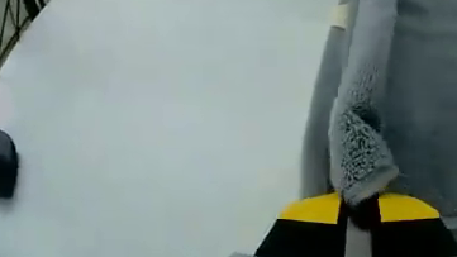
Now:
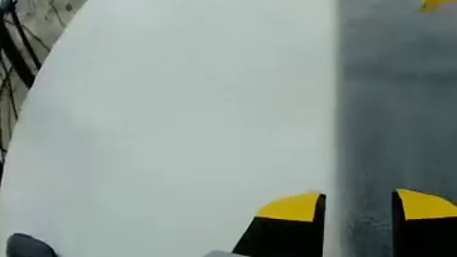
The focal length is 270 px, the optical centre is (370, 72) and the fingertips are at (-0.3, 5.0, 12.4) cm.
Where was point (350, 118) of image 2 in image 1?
[331, 72]
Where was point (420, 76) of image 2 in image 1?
[408, 35]
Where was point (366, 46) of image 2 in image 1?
[356, 4]
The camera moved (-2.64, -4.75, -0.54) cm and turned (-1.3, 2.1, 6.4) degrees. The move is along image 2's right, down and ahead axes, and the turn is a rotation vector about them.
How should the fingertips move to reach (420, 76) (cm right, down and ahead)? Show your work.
Same point in image 1: (408, 35)
Lens distortion: small
Corrected for the turn = (408, 35) rotated by (1.3, -2.1, -6.4) degrees = (393, 25)
Parallax in y = 25 - 76 = -51 px
Pixels from centre = 25 - 72 = -47 px
Depth = (focal length · move down - pixels from centre · move ahead) / parallax = (270 · (-4.75) - (-47) · (-0.54)) / (-51) = (-1282.5 - 25.38) / (-51) = -1307.88 / (-51) = 25.6 cm
Right of the camera = (x - centre x) · depth / focal length = (420 - 370) · 25.6 / 270 = 4.7 cm
Down from the camera = (y - centre y) · depth / focal length = (76 - 72) · 25.6 / 270 = 0.4 cm
Offset = (right, down, depth) - fingertips = (4.7, 0.4, 25.6) - (-0.3, 5.0, 12.4) = (5.0, -4.6, 13.2) cm
Would closing now pinch that exact spot? no
